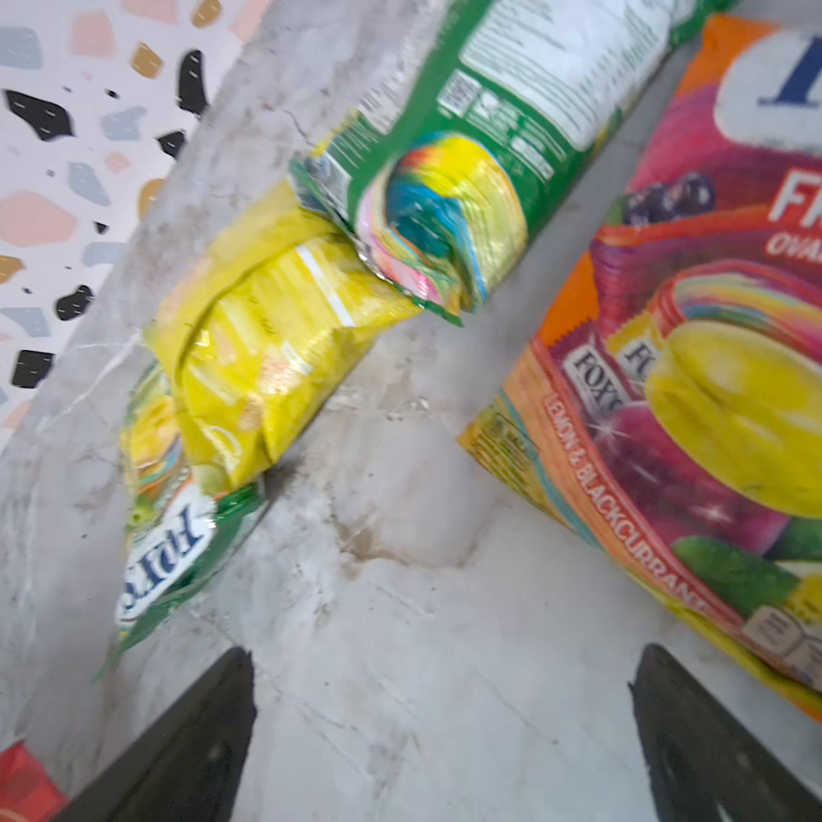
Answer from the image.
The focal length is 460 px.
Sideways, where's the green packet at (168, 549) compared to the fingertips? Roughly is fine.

Left 0.14 meters

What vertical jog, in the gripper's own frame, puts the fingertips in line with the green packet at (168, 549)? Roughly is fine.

Down 0.08 meters

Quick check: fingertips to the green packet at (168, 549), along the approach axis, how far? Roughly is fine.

0.12 meters

